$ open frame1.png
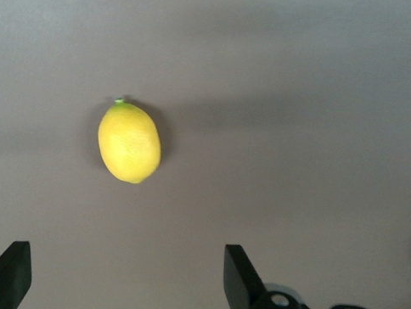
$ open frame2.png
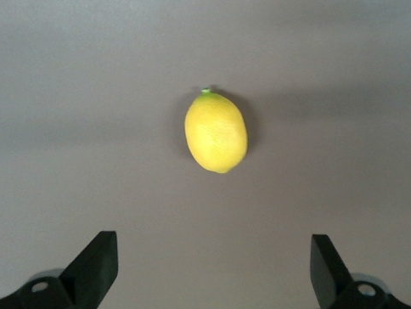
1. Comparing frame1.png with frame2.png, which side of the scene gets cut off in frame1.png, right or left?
left
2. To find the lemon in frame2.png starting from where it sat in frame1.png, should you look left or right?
right
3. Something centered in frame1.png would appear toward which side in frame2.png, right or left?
right
